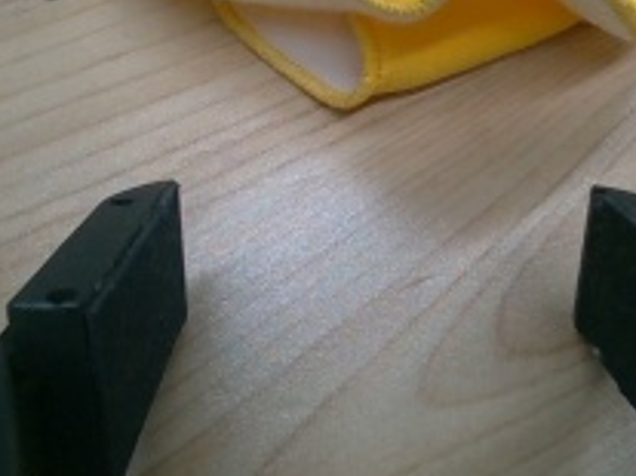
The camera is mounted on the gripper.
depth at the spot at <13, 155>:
120 millimetres
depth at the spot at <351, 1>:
104 millimetres
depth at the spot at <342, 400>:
102 millimetres
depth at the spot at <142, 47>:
131 millimetres
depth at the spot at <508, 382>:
103 millimetres
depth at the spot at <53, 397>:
67 millimetres
